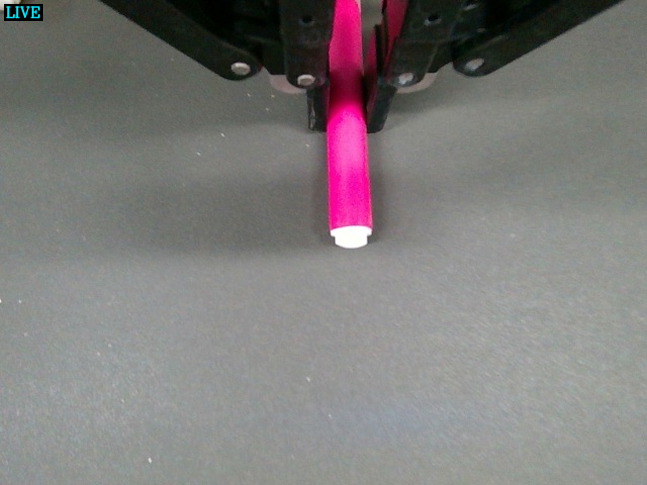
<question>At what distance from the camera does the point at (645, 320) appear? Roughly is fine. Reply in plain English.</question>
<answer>It's 14 centimeters away.</answer>
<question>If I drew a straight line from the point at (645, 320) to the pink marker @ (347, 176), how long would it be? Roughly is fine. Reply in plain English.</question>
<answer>Roughly 12 centimeters in a straight line.</answer>
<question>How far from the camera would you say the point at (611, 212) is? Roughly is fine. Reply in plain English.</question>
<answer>Somewhere near 15 centimeters.</answer>
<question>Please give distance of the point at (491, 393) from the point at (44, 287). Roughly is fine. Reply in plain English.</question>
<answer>Just about 18 centimeters.</answer>
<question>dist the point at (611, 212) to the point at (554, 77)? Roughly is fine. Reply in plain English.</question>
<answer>roughly 6 centimeters</answer>
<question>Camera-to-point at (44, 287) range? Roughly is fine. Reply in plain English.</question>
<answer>Around 16 centimeters.</answer>
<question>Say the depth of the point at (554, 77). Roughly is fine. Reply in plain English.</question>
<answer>Estimated at 15 centimeters.</answer>
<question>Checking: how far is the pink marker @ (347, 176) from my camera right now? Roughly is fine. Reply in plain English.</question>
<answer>I'd estimate 14 centimeters.</answer>
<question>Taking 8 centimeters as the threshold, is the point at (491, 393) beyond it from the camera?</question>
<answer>yes</answer>
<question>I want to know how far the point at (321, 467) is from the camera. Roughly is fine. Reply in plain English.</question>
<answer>Roughly 14 centimeters.</answer>
